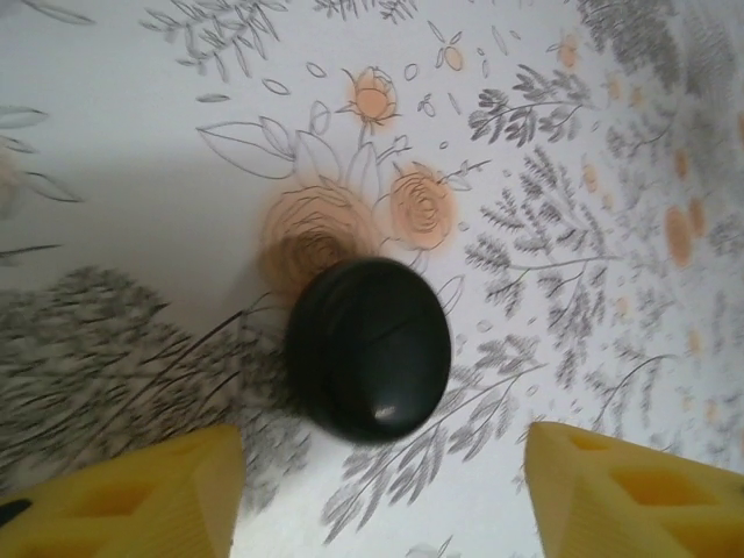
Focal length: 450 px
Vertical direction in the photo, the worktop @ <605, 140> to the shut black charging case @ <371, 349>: down.
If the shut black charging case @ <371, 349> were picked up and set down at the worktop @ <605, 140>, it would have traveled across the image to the right.
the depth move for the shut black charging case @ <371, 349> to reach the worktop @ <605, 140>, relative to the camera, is farther
